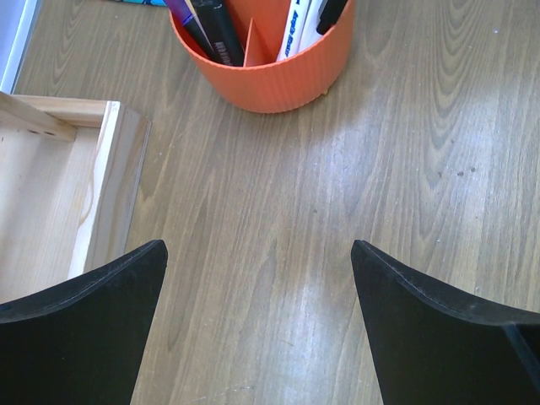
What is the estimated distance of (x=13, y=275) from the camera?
1.242ft

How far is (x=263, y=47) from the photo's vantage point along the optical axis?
0.868 ft

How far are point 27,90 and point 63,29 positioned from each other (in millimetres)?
93

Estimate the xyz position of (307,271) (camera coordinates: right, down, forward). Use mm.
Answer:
(33, 60, 305)

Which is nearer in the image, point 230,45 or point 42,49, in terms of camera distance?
point 230,45

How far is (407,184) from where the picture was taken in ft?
0.97

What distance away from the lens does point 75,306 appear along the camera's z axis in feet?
0.27

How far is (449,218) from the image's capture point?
283 millimetres

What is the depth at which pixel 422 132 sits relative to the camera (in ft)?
0.98

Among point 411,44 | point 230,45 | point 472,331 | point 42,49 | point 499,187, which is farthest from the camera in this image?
point 42,49

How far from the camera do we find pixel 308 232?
1.019 ft

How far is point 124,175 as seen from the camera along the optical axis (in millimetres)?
339

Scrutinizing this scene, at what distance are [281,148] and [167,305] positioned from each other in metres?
0.20

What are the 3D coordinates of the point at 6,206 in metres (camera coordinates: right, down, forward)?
(-0.323, 0.000, 0.396)

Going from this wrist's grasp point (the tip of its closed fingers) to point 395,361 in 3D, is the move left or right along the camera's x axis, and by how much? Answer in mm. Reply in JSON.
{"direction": "right", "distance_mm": 43}

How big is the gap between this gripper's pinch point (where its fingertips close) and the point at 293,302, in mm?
172

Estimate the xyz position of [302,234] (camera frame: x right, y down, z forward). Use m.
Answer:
(0.028, 0.027, 0.311)

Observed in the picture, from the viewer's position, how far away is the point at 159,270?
14.1 centimetres

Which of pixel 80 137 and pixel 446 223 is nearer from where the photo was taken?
pixel 446 223

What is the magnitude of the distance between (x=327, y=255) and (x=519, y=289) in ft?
0.51

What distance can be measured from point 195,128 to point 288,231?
0.15 metres

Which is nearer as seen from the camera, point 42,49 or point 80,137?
point 80,137

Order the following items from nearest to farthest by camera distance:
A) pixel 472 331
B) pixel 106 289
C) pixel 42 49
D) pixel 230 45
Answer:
pixel 472 331 < pixel 106 289 < pixel 230 45 < pixel 42 49

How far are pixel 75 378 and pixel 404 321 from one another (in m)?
0.09

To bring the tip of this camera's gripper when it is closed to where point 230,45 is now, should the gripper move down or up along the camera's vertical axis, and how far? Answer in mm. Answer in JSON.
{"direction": "up", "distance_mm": 140}

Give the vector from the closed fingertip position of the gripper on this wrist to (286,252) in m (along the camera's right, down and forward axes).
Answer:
(0.020, 0.025, 0.163)

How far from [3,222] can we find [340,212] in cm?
39.7
